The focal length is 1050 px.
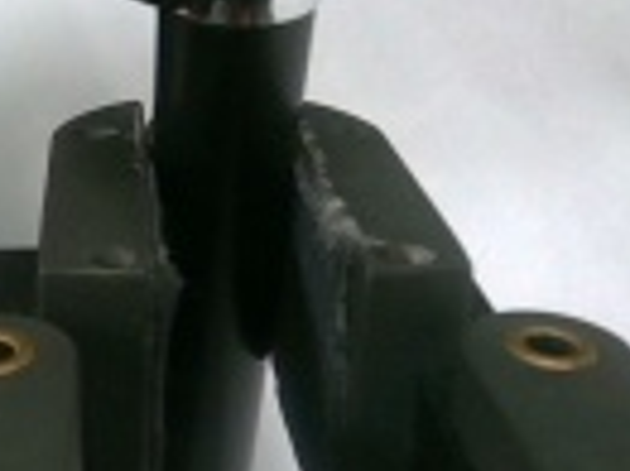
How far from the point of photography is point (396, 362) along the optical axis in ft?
0.274

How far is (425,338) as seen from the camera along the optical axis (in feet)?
0.273

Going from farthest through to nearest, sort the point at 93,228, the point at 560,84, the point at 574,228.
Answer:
the point at 560,84 > the point at 574,228 > the point at 93,228

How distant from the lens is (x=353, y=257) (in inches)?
3.30

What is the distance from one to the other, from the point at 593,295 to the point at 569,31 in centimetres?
8.1

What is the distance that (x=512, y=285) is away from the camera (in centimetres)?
21.8

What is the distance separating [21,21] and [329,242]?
11.24 inches

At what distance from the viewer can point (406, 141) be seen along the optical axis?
0.253 meters

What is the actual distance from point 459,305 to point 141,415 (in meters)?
0.026

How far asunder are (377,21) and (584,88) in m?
0.063

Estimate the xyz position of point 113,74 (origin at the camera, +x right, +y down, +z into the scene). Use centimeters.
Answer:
(-6.1, -4.9, 30.9)

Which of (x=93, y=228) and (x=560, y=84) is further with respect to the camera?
(x=560, y=84)

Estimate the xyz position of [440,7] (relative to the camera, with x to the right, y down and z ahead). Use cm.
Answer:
(3.1, -6.0, 28.4)

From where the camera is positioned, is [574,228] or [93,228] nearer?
[93,228]

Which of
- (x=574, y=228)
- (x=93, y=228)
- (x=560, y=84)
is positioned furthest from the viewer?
(x=560, y=84)

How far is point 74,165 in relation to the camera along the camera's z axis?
9.7 centimetres

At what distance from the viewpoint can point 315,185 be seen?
0.095 meters

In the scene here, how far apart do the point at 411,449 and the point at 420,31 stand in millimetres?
208

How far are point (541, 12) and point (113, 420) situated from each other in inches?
8.46

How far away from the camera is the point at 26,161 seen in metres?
0.294

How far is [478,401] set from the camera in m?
0.074

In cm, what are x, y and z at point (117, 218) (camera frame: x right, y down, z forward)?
(-1.7, -0.1, 8.7)
